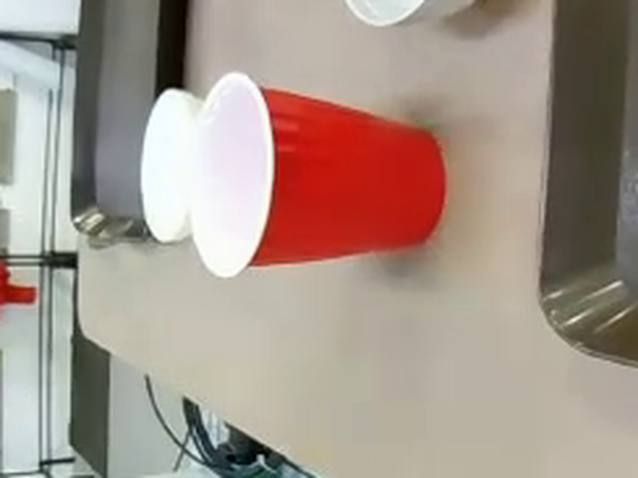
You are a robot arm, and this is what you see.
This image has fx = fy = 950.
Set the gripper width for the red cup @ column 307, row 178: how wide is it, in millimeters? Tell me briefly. To fit around the red cup @ column 307, row 178, the fingers should spread 76 mm.
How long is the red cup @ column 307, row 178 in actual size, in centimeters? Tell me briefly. The estimated length of the red cup @ column 307, row 178 is 12.5 cm.
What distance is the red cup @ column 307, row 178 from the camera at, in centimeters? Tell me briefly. From the viewpoint of this photo, the red cup @ column 307, row 178 is 41.7 cm away.
